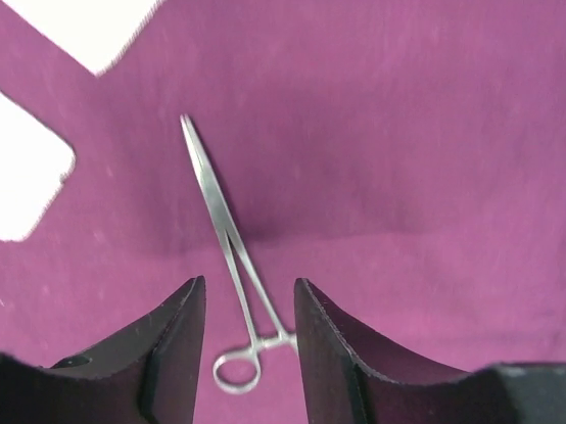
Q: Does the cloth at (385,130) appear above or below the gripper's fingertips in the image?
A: The cloth at (385,130) appears above the gripper's fingertips in the image.
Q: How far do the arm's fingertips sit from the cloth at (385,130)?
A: That's about 76 mm.
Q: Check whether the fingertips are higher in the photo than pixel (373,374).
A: Yes.
